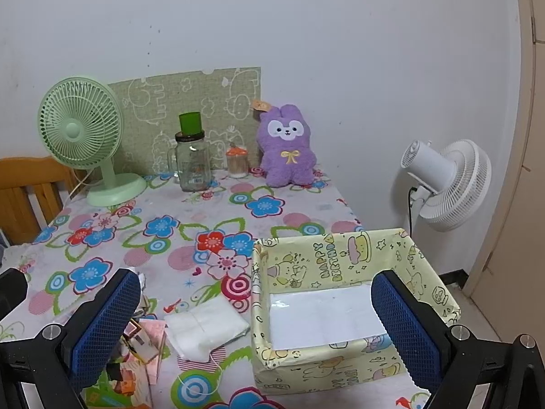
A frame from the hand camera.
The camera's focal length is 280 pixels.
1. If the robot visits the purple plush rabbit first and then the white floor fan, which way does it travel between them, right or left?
right
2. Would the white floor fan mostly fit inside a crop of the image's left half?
no
